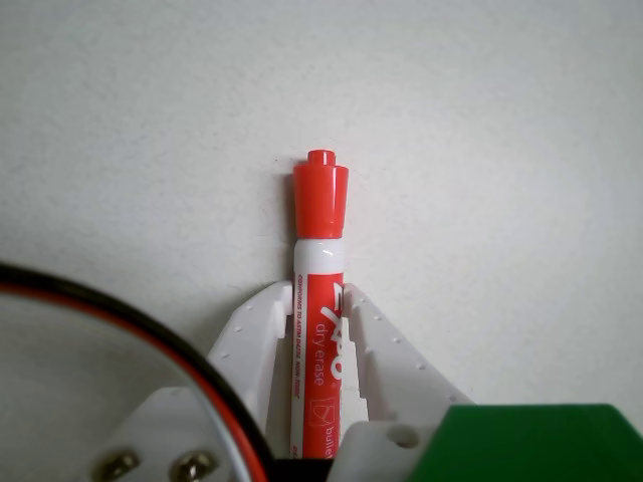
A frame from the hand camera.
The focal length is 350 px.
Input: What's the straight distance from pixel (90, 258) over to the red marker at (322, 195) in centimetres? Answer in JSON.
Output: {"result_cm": 8.1}
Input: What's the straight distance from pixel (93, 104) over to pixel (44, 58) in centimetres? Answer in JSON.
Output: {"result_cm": 2.0}
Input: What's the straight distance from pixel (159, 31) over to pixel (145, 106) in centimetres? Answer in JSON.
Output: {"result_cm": 2.5}
